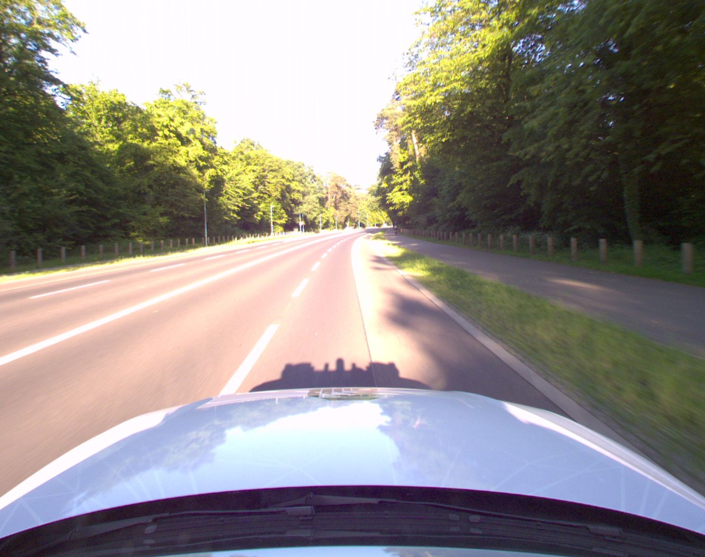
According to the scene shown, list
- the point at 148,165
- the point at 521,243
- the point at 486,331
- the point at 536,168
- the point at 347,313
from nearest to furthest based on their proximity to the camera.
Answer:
1. the point at 486,331
2. the point at 347,313
3. the point at 536,168
4. the point at 521,243
5. the point at 148,165

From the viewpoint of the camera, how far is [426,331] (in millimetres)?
6481

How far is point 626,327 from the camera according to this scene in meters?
5.86

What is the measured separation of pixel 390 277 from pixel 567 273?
496 centimetres

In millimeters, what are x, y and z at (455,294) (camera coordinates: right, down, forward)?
(2249, 299, 9606)

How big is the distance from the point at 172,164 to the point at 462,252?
994 inches

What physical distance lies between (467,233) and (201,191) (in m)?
26.8

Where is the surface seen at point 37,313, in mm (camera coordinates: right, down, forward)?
(-5968, 645, 8011)

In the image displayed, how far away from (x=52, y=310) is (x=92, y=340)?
3.06 metres

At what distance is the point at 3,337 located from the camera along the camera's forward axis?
6261mm

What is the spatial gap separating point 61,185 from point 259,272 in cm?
1713

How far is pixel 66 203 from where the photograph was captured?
2470 cm

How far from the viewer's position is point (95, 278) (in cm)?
1371

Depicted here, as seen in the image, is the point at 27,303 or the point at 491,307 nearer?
the point at 491,307

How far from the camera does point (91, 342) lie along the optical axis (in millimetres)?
5952

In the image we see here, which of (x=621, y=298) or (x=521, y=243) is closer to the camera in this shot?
(x=621, y=298)

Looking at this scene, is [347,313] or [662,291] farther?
[662,291]

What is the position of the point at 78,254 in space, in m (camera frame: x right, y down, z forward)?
(-17.26, -1.56, 26.29)

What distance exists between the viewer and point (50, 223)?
2335cm

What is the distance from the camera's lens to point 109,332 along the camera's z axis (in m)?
6.49

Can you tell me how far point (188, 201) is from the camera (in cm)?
3695

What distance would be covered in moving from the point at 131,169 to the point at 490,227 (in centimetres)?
3454

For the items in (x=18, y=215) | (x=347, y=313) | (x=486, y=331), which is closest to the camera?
(x=486, y=331)
